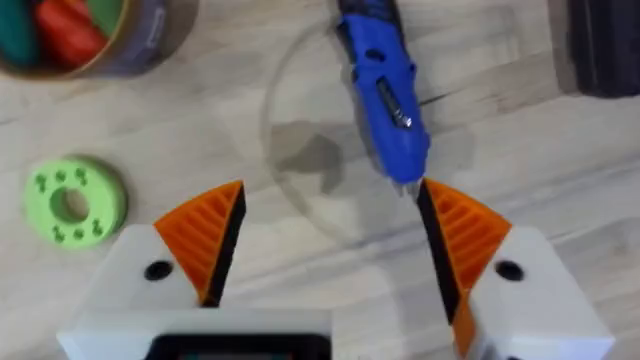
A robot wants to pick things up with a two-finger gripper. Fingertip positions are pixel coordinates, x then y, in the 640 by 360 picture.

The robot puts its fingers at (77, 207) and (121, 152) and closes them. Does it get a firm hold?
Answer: Yes

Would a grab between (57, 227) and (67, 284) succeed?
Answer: No

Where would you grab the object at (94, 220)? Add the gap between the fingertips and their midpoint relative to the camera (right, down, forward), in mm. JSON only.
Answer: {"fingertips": [[53, 149], [80, 198]], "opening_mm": 52, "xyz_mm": [-254, 0, 361]}

